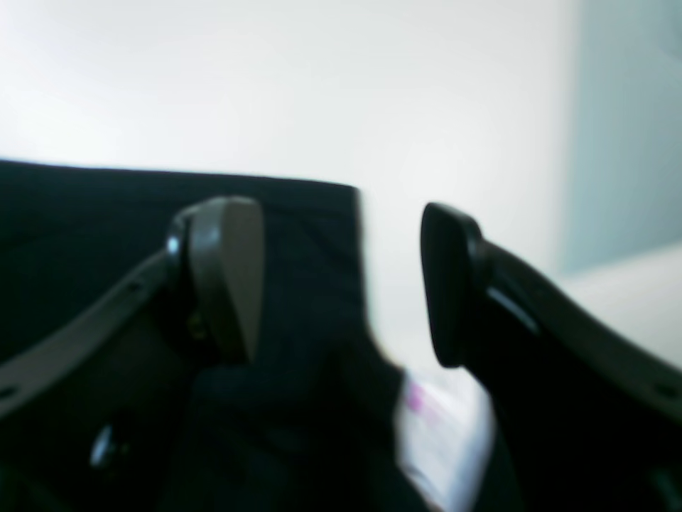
Of pixel x=651, y=79 and pixel x=480, y=449, nearest the camera position is pixel x=480, y=449.
When pixel x=675, y=233 and pixel x=313, y=351 are compared by camera distance, the farther is pixel x=675, y=233.
The camera is separated from pixel x=141, y=54 by 19.8cm.
Seen from the camera, pixel x=138, y=198 lies at a depth of 19.3cm.
